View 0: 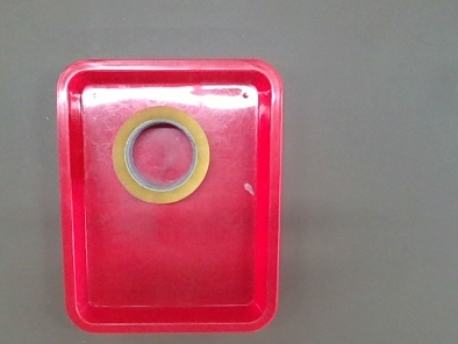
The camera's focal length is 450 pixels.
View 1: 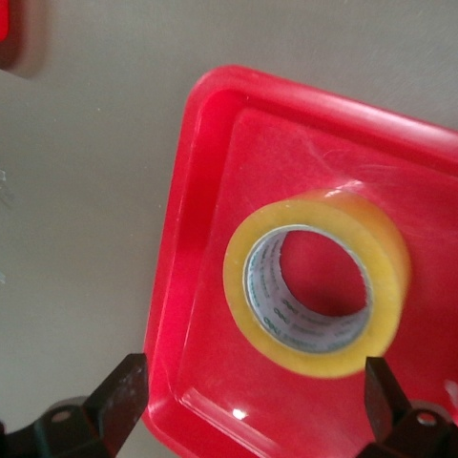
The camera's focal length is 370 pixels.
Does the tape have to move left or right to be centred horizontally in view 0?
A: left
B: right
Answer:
B
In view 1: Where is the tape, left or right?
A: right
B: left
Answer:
A
